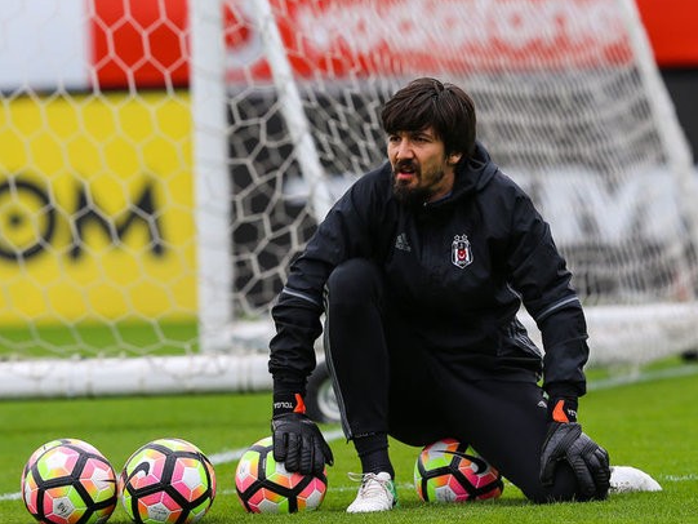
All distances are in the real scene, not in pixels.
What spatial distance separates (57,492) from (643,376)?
11567 millimetres

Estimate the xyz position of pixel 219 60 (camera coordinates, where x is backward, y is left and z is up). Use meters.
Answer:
(-15.00, 0.61, 0.95)

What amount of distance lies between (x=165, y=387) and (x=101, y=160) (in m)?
14.6

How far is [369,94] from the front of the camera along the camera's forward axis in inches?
620

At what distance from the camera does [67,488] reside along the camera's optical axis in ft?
29.2

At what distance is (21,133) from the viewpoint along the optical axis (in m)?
25.0

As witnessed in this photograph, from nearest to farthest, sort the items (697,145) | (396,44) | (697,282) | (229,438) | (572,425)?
(572,425) < (229,438) < (396,44) < (697,282) < (697,145)

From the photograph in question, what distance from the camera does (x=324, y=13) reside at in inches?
629

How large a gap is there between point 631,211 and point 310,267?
12338 millimetres

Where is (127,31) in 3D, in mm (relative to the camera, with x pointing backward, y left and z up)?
(-20856, 1457, 1512)

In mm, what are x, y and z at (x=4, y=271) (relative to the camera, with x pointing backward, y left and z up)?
(-31120, 3376, -95)

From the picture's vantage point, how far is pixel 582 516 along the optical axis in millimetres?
8549

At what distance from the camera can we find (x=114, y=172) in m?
28.7

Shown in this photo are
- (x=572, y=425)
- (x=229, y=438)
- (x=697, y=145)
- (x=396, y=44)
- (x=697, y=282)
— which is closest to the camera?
(x=572, y=425)

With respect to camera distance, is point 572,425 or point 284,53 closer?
point 572,425

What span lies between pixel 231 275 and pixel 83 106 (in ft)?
15.1

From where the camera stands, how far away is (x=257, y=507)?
936 cm

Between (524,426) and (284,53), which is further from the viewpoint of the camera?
(284,53)

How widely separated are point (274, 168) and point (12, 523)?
7.18 meters

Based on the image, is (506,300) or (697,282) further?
(697,282)

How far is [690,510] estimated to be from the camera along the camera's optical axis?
28.7ft

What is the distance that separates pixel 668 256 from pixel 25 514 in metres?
12.0

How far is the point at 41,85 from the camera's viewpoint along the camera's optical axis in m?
23.5
